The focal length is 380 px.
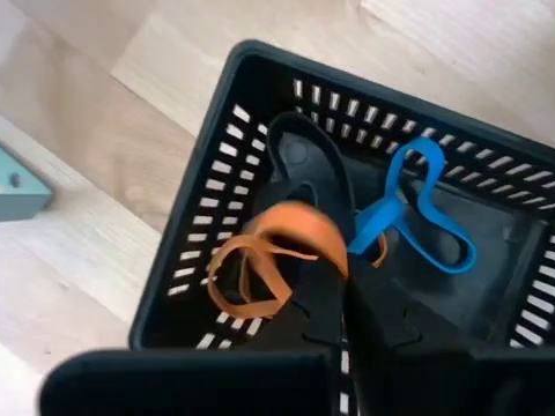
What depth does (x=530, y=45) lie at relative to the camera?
0.157 meters

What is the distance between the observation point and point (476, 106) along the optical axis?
0.531 ft

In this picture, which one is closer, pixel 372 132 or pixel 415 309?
pixel 415 309

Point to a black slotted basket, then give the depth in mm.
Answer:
(200, 272), 153 mm

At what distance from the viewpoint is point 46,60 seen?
19.0 centimetres

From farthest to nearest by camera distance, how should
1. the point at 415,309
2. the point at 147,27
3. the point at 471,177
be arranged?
the point at 147,27, the point at 471,177, the point at 415,309

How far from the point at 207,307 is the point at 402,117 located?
10.7 cm

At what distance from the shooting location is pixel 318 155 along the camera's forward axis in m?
0.166

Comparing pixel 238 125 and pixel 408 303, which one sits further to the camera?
pixel 238 125

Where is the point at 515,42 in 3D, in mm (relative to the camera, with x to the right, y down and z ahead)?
(106, -74, 158)

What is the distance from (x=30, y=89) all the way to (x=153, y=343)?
14.3cm

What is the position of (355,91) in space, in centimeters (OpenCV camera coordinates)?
(2.5, -3.7, 11.8)

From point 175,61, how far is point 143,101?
0.024 meters

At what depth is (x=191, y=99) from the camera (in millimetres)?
180

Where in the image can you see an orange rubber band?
[264,265]

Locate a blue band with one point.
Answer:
(420, 220)

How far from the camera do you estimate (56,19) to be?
0.189m

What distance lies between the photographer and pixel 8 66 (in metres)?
0.193

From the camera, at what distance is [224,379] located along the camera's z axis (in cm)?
3.4

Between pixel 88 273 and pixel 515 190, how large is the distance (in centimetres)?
19.5
